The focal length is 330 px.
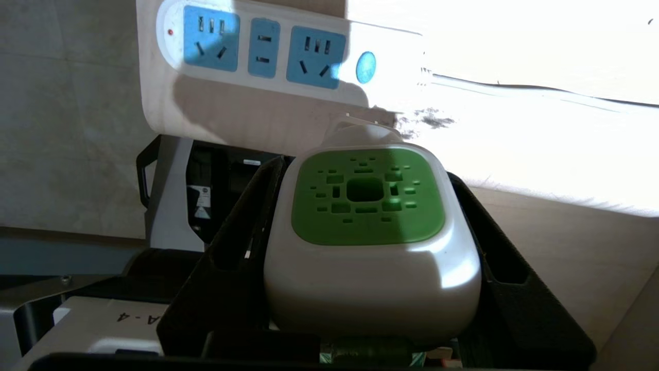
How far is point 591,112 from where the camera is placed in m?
0.25

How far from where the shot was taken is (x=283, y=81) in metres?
0.22

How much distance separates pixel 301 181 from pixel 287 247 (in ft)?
0.07

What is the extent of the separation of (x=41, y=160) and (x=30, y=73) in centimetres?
31.3

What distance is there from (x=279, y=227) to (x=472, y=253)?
0.04 m

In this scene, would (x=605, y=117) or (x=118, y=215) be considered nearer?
(x=605, y=117)

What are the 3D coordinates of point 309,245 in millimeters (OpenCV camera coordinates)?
(-5, 13, 72)

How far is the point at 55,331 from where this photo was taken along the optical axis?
1.075 ft

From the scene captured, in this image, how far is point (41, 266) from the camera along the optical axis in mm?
1155

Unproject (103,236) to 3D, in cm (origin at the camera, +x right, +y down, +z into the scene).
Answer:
(-92.7, 20.2, 134.5)

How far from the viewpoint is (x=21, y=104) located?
111.6 cm

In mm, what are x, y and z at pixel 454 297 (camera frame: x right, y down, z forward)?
(25, 22, 67)

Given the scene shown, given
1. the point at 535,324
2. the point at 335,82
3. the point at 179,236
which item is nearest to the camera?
the point at 535,324

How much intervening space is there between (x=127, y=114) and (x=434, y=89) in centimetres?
117.6

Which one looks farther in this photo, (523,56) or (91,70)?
(91,70)

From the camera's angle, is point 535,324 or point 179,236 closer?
point 535,324

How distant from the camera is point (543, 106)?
250mm

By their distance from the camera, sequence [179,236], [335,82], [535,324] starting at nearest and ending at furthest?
[535,324], [335,82], [179,236]

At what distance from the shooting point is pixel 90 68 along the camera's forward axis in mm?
1057

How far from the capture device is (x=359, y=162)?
0.09m

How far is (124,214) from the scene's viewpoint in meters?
1.30

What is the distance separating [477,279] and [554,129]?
0.24 metres

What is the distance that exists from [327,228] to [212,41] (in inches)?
7.35
